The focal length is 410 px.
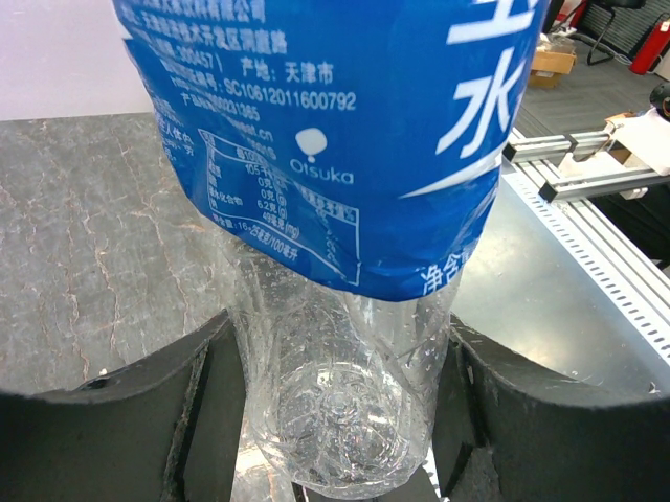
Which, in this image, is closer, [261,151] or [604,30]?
[261,151]

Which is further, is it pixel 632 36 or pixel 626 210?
pixel 632 36

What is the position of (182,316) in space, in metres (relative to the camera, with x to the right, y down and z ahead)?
(-0.175, 0.070, 0.452)

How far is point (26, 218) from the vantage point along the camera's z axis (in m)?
0.508

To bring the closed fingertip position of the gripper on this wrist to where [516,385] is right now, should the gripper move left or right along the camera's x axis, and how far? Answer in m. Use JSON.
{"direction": "right", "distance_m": 0.033}

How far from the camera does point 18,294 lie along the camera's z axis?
440 millimetres

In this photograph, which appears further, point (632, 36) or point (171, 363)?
point (632, 36)

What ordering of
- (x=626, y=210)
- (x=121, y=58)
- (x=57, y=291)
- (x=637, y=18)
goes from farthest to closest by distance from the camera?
(x=637, y=18) > (x=626, y=210) > (x=121, y=58) > (x=57, y=291)

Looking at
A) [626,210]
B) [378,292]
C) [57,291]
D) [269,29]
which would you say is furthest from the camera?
[626,210]

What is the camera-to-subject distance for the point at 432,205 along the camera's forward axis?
6.3 cm

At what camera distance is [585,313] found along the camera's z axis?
21.13 inches

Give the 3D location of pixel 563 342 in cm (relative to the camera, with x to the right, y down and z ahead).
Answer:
(27.4, 11.0, 50.1)

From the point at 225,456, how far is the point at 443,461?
0.195ft

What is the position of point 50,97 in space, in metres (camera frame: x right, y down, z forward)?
(-0.465, -0.249, 0.650)

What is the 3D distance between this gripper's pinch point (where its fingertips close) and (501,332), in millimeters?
407

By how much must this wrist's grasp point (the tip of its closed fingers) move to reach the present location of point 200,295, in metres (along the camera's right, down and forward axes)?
(-0.161, 0.031, 0.324)

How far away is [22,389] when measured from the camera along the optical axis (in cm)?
37.9

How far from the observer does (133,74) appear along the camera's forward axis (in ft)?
2.206

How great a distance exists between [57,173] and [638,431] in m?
0.687

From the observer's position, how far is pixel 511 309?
523 mm

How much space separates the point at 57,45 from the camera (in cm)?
60.9

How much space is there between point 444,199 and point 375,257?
0.015 meters

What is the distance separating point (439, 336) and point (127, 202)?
1.801 ft

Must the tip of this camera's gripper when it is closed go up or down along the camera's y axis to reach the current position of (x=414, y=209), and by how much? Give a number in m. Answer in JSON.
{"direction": "up", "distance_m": 0.025}

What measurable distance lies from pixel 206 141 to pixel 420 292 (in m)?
0.046

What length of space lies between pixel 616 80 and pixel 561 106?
89.9cm

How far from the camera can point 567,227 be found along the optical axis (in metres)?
0.644
